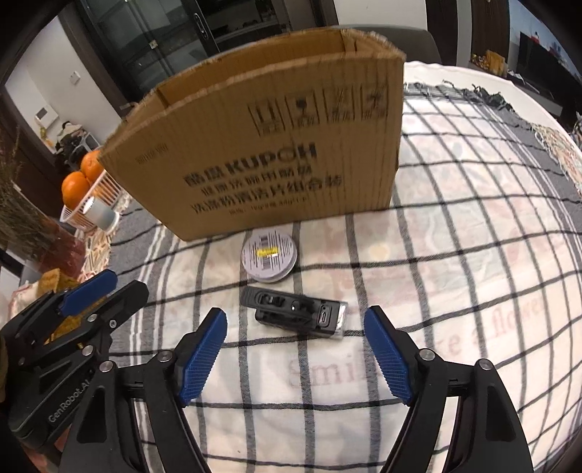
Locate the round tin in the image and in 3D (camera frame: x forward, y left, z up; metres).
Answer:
[269, 258], at (0.191, 0.021, -0.007)

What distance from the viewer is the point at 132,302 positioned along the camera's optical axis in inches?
4.33

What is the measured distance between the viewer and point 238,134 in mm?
122

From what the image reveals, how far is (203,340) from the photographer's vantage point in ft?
0.275

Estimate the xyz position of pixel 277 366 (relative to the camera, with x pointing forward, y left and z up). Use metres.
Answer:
(0.165, 0.014, -0.094)

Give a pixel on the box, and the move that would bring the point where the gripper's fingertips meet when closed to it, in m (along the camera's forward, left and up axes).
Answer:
(276, 145), offset (0.004, 0.012, 0.104)

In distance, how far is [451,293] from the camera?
0.156 metres

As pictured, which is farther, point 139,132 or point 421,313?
point 421,313

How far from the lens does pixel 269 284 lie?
199mm

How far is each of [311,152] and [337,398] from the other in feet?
0.594

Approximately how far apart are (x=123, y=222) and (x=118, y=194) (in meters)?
0.119

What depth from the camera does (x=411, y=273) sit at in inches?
6.82

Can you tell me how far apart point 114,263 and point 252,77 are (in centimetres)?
34.2

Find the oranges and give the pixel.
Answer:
[78,178]

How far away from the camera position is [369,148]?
135mm

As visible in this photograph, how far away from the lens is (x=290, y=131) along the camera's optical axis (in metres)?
0.124

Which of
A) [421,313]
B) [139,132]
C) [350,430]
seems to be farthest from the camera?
[421,313]

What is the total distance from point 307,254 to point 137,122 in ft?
0.738

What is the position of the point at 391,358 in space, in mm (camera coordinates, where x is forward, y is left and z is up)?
(74, -38, -42)

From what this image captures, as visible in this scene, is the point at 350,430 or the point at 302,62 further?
the point at 350,430
